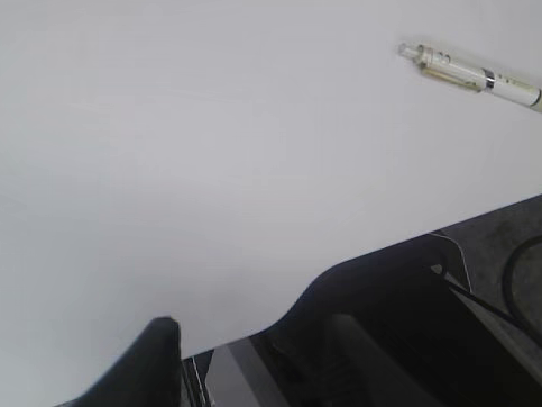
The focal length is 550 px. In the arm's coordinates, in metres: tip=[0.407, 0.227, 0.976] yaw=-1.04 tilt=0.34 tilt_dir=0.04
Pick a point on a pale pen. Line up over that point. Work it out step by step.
Pale pen: at (497, 84)
Going straight down, the gripper lands at: (191, 239)
Gap right in the image ≈ 0.190 m
Gap up in the image ≈ 0.095 m
Image right, in the arm's axes = (cos(yaw), sin(yaw)) = (cos(-1.04), sin(-1.04)) = (0.506, -0.862)
Image up, in the arm's axes = (-sin(yaw), cos(yaw)) = (0.862, 0.506)
Move = gap right × image right + gap up × image up = 0.190 × (0.506, -0.862) + 0.095 × (0.862, 0.506) = (0.178, -0.116) m
New position = tip + move = (0.407, 0.227) + (0.178, -0.116) = (0.585, 0.111) m
Distance to move = √(0.178² + (-0.116)²) = 0.212 m
Already lined up (within 0.02 m)? 0.212 ≥ 0.02, so no
